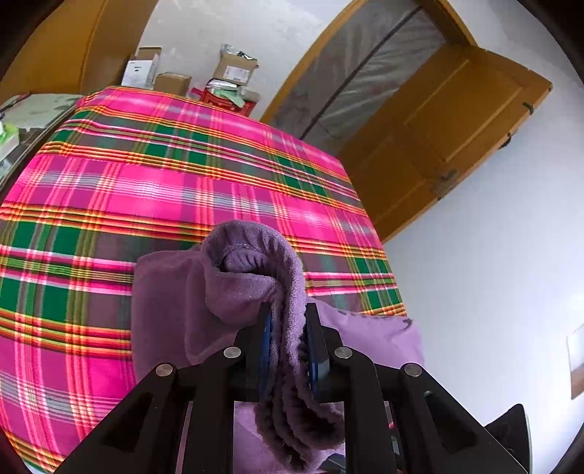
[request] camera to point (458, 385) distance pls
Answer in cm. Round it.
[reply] approximately 86 cm
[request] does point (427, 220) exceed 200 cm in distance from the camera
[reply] no
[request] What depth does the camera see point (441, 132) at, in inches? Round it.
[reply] approximately 39 in
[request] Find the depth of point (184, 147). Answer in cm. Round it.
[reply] approximately 35 cm
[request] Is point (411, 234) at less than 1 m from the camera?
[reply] no
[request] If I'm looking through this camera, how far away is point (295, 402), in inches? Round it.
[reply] approximately 3 in
